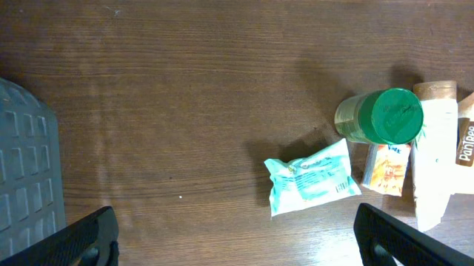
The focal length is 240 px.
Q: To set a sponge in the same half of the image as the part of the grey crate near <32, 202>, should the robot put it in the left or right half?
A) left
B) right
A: A)
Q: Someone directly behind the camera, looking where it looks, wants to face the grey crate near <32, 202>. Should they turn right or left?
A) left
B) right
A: A)
